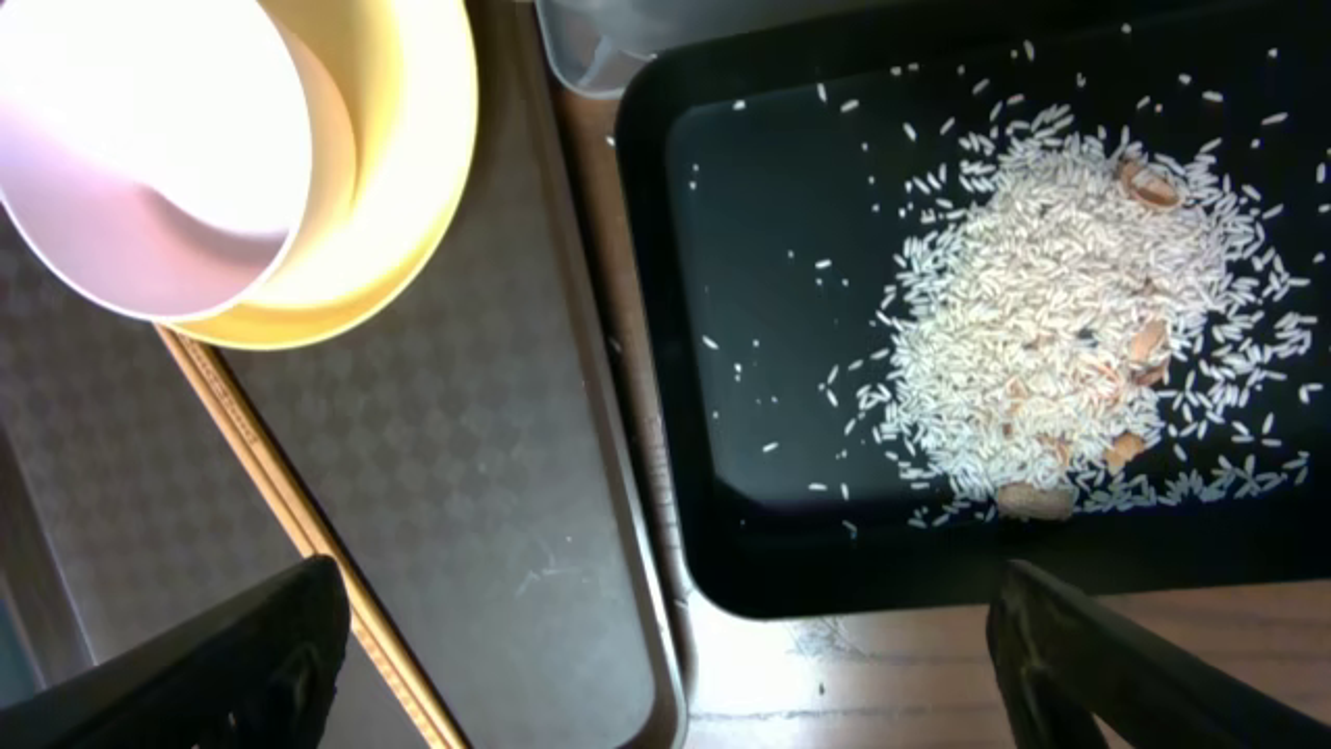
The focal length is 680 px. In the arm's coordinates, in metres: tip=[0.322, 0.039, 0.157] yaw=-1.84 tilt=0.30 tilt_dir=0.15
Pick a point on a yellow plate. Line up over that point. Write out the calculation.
Yellow plate: at (396, 50)
Where the gripper would land: (716, 397)
Gap right in the image ≈ -0.119 m
Gap up in the image ≈ 0.128 m
Image right, in the arm's axes = (cos(yaw), sin(yaw)) = (cos(-1.84), sin(-1.84)) = (-0.266, -0.964)
Image up, in the arm's axes = (-sin(yaw), cos(yaw)) = (0.964, -0.266)
Move = gap right · image right + gap up · image up = -0.119 · (-0.266, -0.964) + 0.128 · (0.964, -0.266) = (0.155, 0.081) m
Goal = tip + move = (0.322, 0.039) + (0.155, 0.081) = (0.477, 0.120) m
Distance to move = √(0.155² + 0.081²) = 0.175 m
Lined up before moving (within 0.02 m)? 0.175 ≥ 0.02, so no
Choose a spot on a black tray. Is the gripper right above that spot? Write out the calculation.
Black tray: at (783, 196)
Where the gripper would land: (716, 397)
Gap right in the image ≈ 0.023 m
Gap up in the image ≈ 0.075 m
Image right, in the arm's axes = (cos(yaw), sin(yaw)) = (cos(-1.84), sin(-1.84)) = (-0.266, -0.964)
Image up, in the arm's axes = (-sin(yaw), cos(yaw)) = (0.964, -0.266)
Move = gap right · image right + gap up · image up = 0.023 · (-0.266, -0.964) + 0.075 · (0.964, -0.266) = (0.066, -0.042) m
Goal = tip + move = (0.322, 0.039) + (0.066, -0.042) = (0.388, -0.003) m
Distance to move = √(0.066² + (-0.042)²) = 0.078 m
Lined up (within 0.02 m)? 0.078 ≥ 0.02, so no
